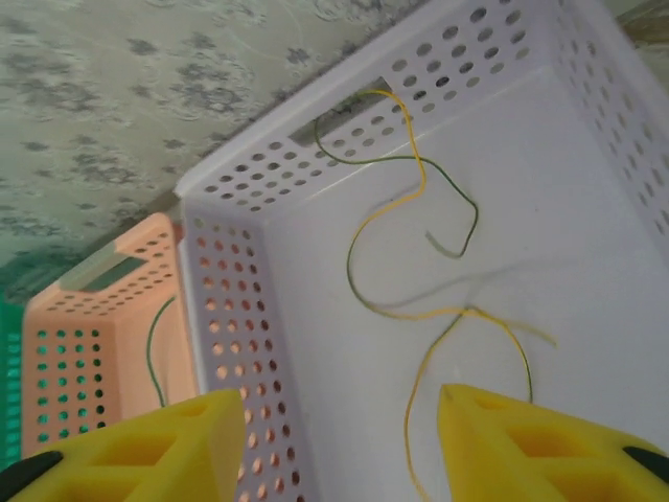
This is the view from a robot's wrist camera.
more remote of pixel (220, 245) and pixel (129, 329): pixel (129, 329)
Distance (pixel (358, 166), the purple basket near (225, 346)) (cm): 15.3
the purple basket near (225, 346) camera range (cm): 26.0
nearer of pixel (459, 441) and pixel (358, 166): pixel (459, 441)
